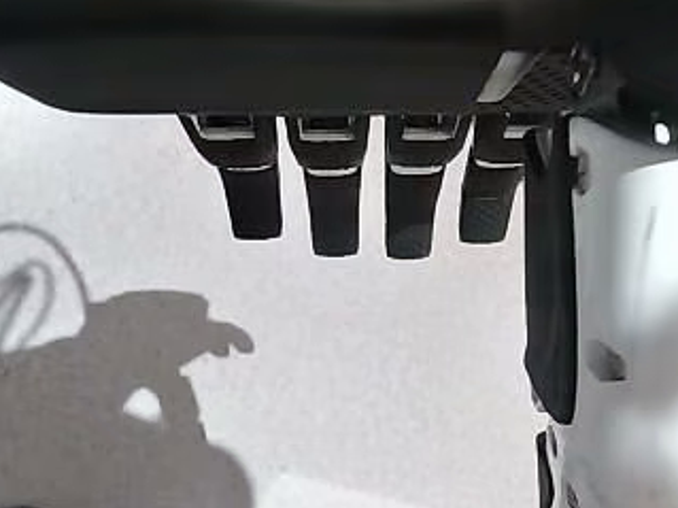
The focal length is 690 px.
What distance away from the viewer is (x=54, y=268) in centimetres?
57.5

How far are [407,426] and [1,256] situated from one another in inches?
15.10

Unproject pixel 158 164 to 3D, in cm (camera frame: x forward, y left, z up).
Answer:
(63.3, 16.1, 7.8)

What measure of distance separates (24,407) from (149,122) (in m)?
0.266

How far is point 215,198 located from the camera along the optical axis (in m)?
0.645

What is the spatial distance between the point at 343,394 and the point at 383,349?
0.062 m

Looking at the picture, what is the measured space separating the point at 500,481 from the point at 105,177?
18.72 inches

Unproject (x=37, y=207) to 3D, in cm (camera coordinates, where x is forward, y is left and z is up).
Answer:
(58.4, 24.6, 3.6)

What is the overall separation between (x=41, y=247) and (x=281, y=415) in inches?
9.61

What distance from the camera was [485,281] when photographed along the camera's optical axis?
737 millimetres

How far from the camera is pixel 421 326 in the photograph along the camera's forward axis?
0.694 meters

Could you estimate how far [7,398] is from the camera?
538 mm

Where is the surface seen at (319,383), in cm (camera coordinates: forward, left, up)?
(63.7, 1.8, -12.2)

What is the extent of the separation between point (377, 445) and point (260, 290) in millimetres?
183

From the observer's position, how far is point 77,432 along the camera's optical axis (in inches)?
21.63

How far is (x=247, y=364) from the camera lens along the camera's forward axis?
2.020 ft

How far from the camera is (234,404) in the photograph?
0.602 m

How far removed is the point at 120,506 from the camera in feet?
1.792
